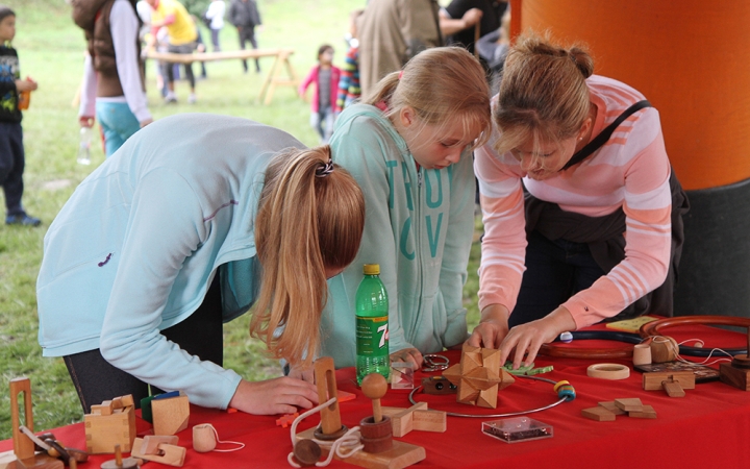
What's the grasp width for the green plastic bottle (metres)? 0.06
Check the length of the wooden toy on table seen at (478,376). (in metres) 0.13
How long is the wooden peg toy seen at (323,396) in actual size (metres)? 0.14
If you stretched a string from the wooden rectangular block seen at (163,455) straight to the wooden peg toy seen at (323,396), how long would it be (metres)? 0.29
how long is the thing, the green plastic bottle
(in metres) 0.22
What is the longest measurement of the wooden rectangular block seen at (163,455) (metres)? 0.09
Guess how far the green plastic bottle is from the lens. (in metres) 2.26
